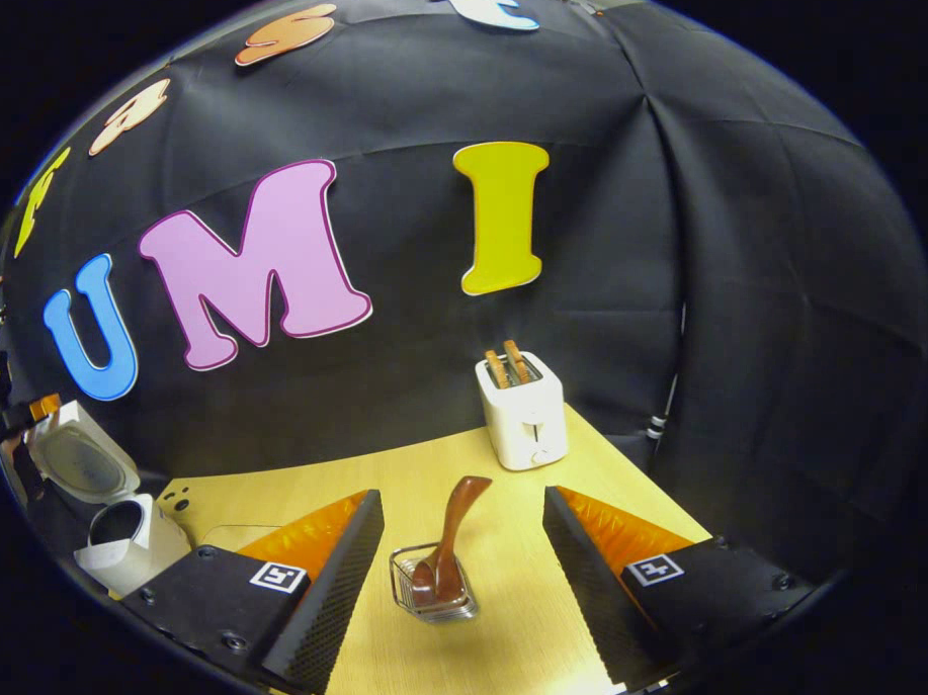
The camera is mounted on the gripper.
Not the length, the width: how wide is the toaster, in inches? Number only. 5.0
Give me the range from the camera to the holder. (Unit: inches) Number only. 10.5
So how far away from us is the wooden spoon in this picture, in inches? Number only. 11.7
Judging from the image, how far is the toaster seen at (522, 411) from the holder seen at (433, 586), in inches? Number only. 12.3
